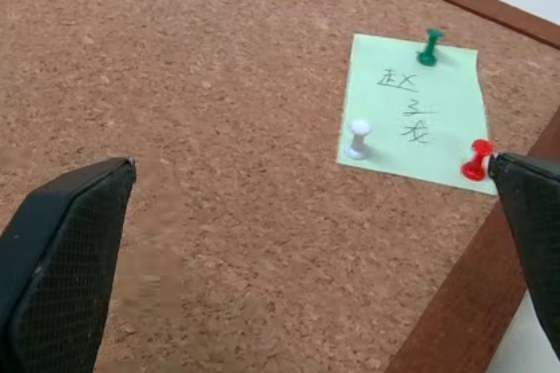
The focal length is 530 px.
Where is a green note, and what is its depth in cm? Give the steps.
Pixel: (413, 112)
Edges: (344, 103), (487, 122)
Span in the image = sqrt((487 - 344)^2 + (122 - 103)^2) = 144 px
Real span: about 5.1 cm
Depth = focal length * real span / span in the image = 530 * 5.1 / 144 = 18.8 cm
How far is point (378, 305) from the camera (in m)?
0.129
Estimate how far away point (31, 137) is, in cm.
16.2
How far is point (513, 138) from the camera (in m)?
0.179
